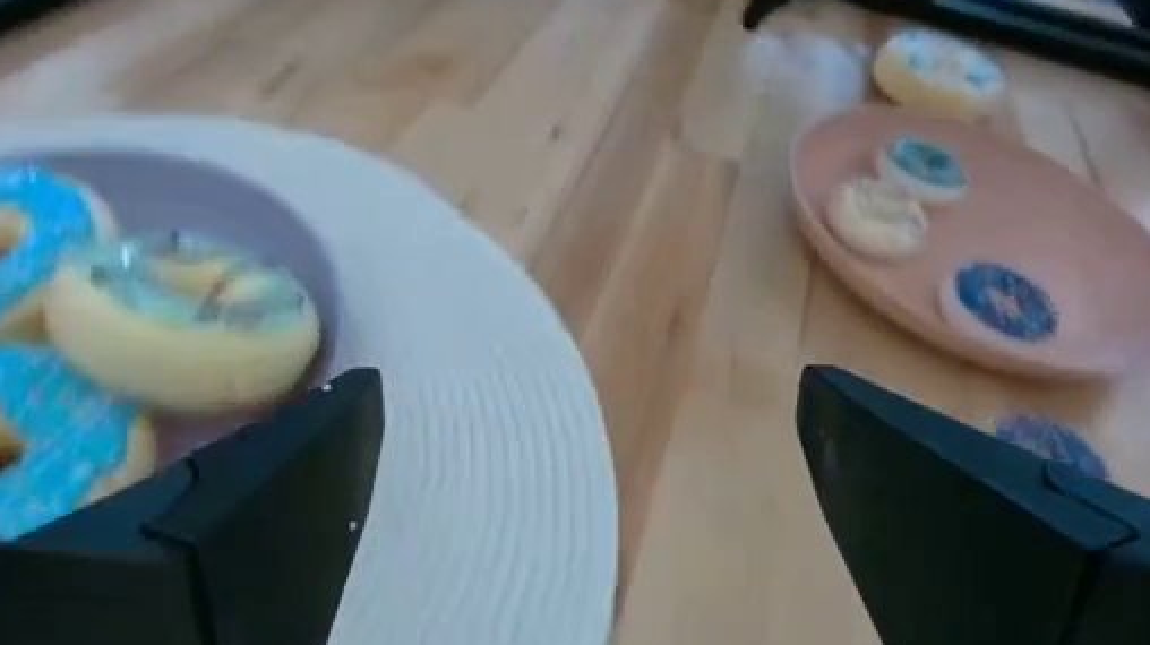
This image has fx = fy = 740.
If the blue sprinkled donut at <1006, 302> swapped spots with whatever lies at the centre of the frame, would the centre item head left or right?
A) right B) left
A
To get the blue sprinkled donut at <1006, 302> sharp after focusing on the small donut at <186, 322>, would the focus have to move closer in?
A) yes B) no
B
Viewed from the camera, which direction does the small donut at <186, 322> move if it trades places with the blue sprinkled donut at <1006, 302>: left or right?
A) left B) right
B
